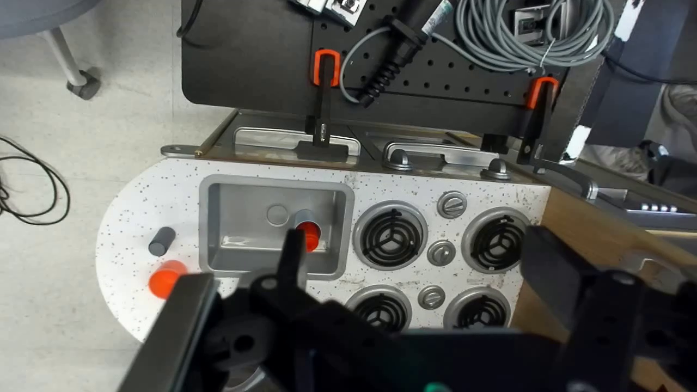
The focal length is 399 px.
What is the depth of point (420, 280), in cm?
75.7
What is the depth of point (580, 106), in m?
0.602
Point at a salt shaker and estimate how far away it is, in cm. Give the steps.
Position in the image: (162, 241)
Edge pixels: (153, 254), (171, 227)
Size in the image = √((171 − 153)² + (254 − 227)²) = 32 px
Actual size ≈ 5.3 cm
Depth = focal length × actual size / size in the image = 399 × 5.3 / 32 = 66.1 cm
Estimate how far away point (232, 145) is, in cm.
71.8
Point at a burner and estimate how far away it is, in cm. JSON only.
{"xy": [390, 235], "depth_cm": 71.3}
